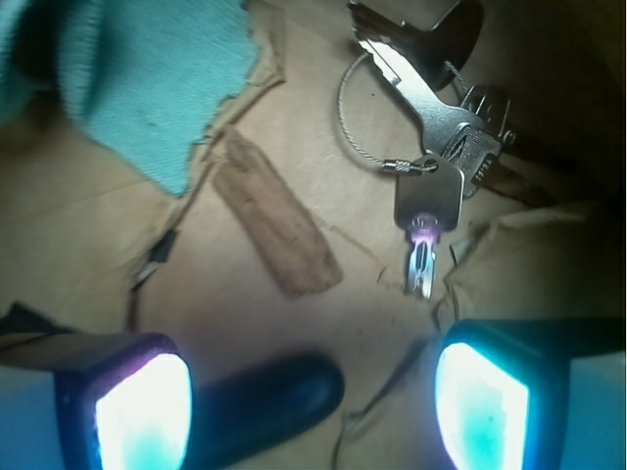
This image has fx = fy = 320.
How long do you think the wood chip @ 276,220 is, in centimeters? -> 6 cm
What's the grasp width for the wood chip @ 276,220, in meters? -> 0.02 m
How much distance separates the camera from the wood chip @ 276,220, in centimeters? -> 11 cm
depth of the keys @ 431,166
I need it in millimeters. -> 118 mm
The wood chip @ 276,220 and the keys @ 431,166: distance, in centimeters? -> 6 cm
